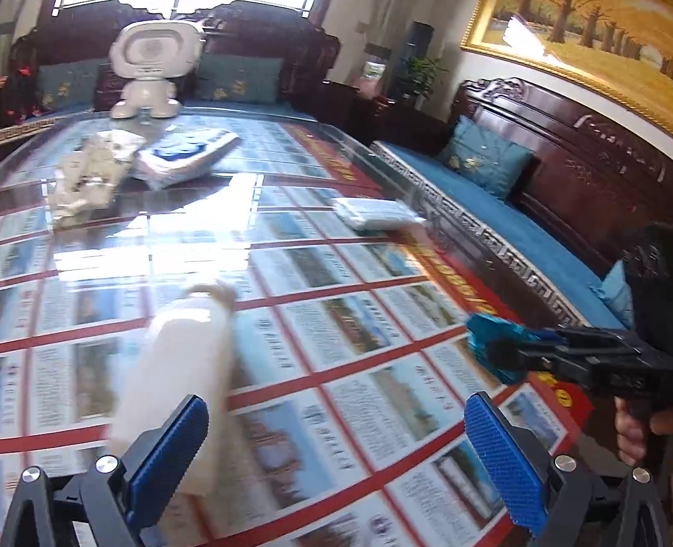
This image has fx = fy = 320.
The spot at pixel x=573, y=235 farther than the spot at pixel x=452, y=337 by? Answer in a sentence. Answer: The depth gap between the spot at pixel x=452, y=337 and the farther spot at pixel x=573, y=235 is 33.6 inches.
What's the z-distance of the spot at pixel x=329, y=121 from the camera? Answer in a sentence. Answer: In this image, the depth of the spot at pixel x=329, y=121 is roughly 60.8 inches.
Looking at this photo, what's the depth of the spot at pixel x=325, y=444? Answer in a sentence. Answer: As far as I can tell, the spot at pixel x=325, y=444 is 6.9 inches from the camera.
